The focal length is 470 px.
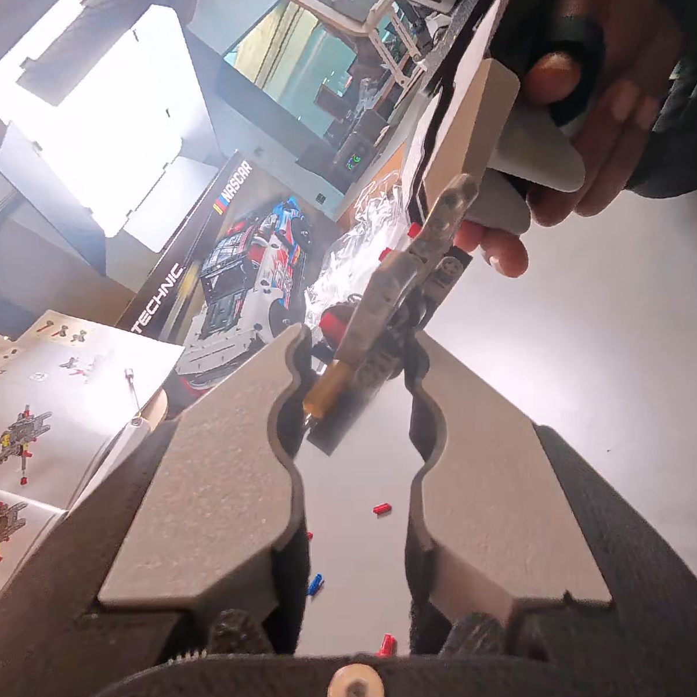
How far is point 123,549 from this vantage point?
0.07m

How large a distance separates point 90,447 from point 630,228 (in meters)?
0.51

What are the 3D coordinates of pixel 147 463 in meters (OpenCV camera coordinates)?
(-0.036, 0.022, 0.084)

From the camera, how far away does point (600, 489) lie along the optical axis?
0.08 meters

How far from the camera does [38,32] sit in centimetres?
52.0

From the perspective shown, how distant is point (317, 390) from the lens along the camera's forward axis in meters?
0.12

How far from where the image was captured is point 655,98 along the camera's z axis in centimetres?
22.0

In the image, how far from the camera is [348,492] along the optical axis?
0.36 meters

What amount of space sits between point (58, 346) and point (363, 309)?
0.61 meters

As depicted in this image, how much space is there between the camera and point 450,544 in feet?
0.22

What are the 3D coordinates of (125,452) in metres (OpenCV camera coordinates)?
(-0.235, 0.115, 0.498)

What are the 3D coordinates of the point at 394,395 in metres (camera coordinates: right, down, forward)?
(0.041, 0.043, 0.389)

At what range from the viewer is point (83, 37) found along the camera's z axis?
519 mm

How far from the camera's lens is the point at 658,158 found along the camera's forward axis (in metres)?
0.24
